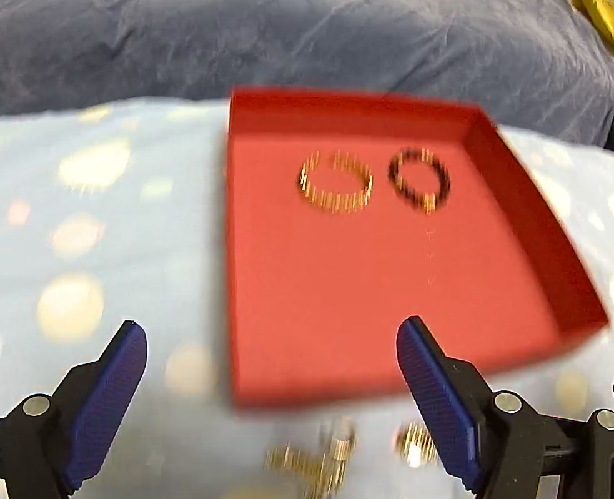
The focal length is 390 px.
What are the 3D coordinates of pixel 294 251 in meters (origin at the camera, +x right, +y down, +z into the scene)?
(-0.008, 0.001, 0.262)

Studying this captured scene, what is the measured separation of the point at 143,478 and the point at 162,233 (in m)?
0.161

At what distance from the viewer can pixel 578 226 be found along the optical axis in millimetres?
334

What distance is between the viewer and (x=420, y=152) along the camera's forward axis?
13.54 inches

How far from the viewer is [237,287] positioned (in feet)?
0.782

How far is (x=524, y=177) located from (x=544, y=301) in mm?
102

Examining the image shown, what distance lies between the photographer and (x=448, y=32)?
2.378 ft

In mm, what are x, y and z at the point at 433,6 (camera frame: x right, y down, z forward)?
(314, -567, 754)

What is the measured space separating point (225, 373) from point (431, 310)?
138 mm

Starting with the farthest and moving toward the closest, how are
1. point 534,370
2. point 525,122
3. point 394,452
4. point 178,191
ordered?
1. point 525,122
2. point 178,191
3. point 534,370
4. point 394,452

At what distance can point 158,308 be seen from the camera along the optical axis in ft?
0.720

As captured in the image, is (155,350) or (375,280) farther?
(375,280)

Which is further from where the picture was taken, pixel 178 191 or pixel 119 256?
pixel 178 191

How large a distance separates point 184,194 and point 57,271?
4.36 inches

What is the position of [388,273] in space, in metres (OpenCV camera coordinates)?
(0.056, 0.017, 0.263)

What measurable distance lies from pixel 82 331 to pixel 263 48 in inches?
26.00

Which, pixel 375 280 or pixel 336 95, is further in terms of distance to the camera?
pixel 336 95

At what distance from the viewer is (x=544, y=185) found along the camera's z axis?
36.9 centimetres

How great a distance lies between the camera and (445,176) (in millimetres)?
328

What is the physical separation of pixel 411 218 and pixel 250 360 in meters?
0.168

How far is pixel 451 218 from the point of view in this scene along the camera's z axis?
30.3cm

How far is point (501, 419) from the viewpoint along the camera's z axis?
0.230 ft

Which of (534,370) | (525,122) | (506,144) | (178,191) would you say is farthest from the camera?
(525,122)
